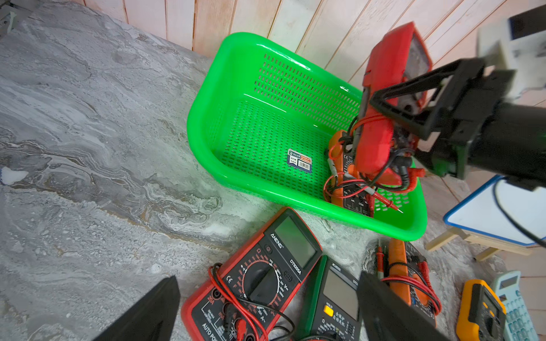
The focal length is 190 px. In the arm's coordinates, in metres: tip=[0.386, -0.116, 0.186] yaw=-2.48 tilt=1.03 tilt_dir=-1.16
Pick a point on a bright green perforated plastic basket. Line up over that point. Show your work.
Bright green perforated plastic basket: pixel (207, 117)
Spot straight below the gripper: (221, 286)
Error right in the image ~ -0.045 m
Error up in the image ~ 0.170 m
Image right, in the arm's axes = (cos(yaw), sin(yaw)) = (cos(-2.48), sin(-2.48)) = (-0.789, -0.614)
Image up, in the arm's axes = (-sin(yaw), cos(yaw)) = (0.614, -0.789)
Move = error right * image right + error up * image up = -0.045 * (-0.789, -0.614) + 0.170 * (0.614, -0.789) = (0.140, -0.107) m
Goal = tip + move = (0.386, -0.116) + (0.140, -0.107) = (0.526, -0.223) m
Distance to move = sqrt(0.140**2 + (-0.107)**2) = 0.176 m
Lined up before the move (within 0.02 m)? 0.176 >= 0.02, so no
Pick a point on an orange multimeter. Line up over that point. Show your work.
Orange multimeter: pixel (349, 189)
Spot straight below the gripper: (221, 286)
Error right in the image ~ 0.202 m
Error up in the image ~ 0.137 m
Image right, in the arm's axes = (cos(yaw), sin(yaw)) = (cos(-2.48), sin(-2.48)) = (-0.789, -0.614)
Image up, in the arm's axes = (-sin(yaw), cos(yaw)) = (0.614, -0.789)
Move = error right * image right + error up * image up = 0.202 * (-0.789, -0.614) + 0.137 * (0.614, -0.789) = (-0.075, -0.232) m
Goal = tip + move = (0.386, -0.116) + (-0.075, -0.232) = (0.311, -0.348) m
Distance to move = sqrt((-0.075)**2 + (-0.232)**2) = 0.244 m
Lined up before the move (within 0.02 m)? 0.244 >= 0.02, so no
